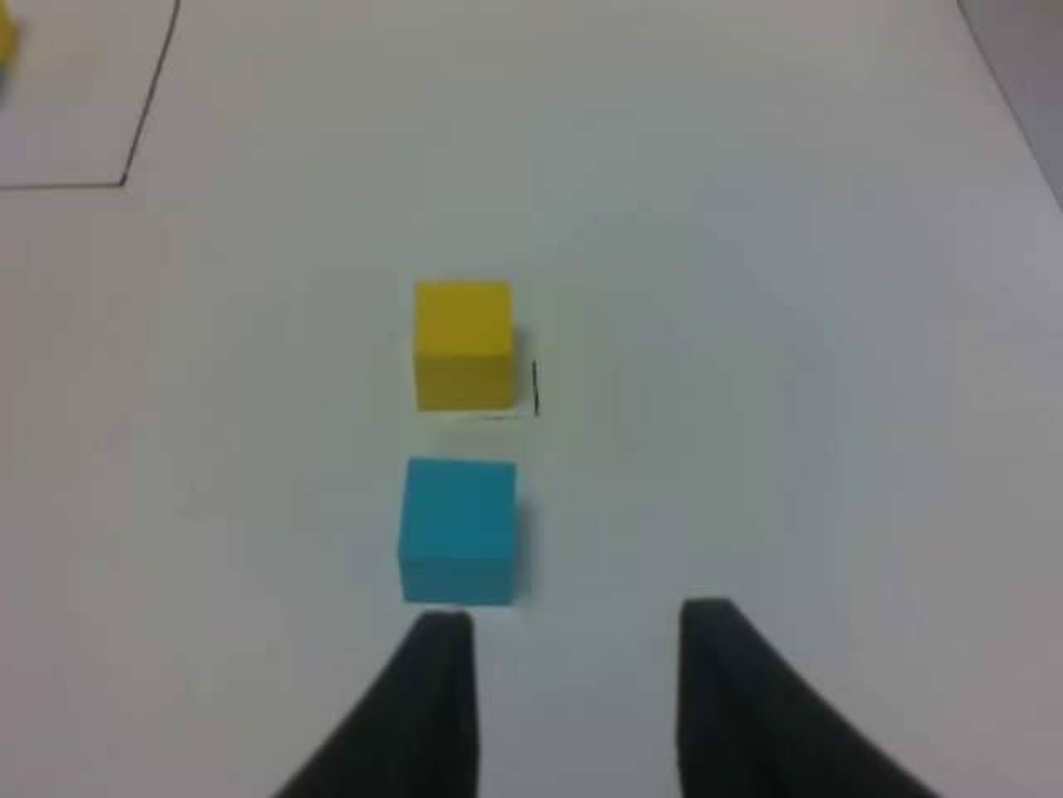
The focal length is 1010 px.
[request] Does the blue cube @ (459, 502) measure over 0.08 m across? Reply YES or NO.
[reply] NO.
[request] Does the width of the yellow cube @ (462, 339) fall short of 0.017 m? Reply YES or NO.
[reply] NO.
[request] Tell me whether the blue cube @ (459, 502) needs to go down or up in the image to reach the yellow cube @ (462, 339).
[reply] Up.
